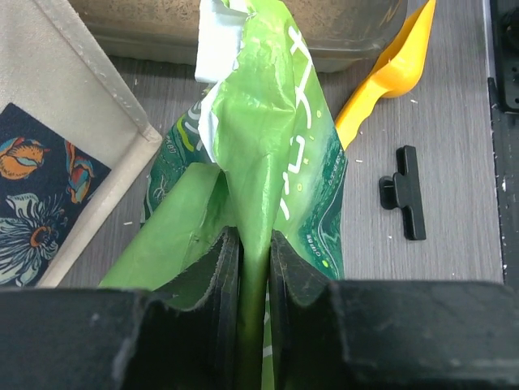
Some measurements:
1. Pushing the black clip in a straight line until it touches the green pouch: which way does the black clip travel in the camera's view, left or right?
left
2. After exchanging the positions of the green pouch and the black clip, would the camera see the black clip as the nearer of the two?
yes
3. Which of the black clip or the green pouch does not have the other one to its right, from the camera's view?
the black clip
